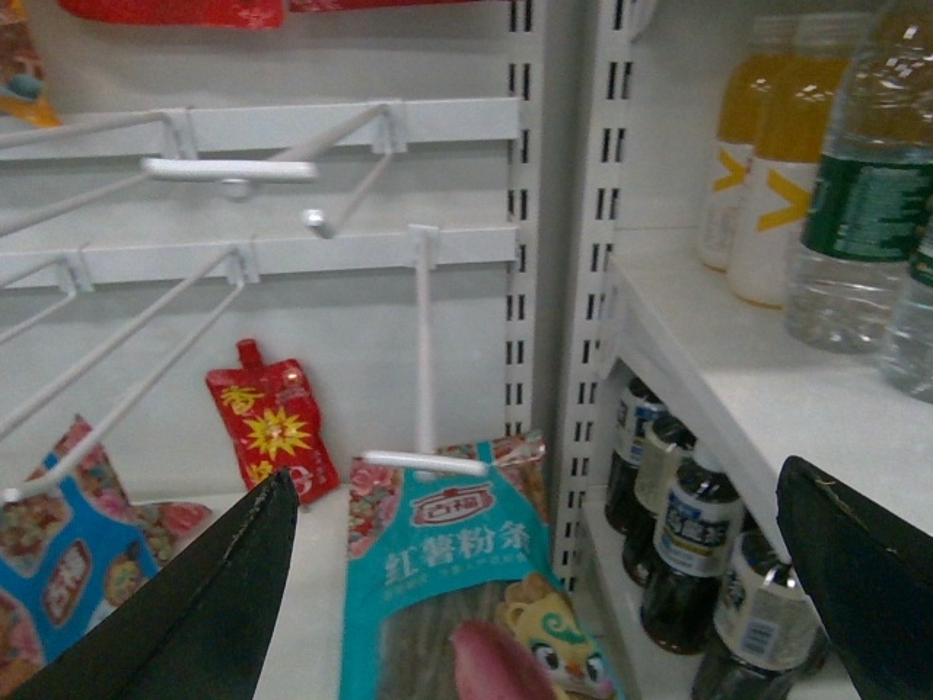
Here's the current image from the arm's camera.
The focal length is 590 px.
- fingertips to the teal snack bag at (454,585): 0.384 m.
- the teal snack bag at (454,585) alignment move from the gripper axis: 0.028 m left / 0.306 m down.
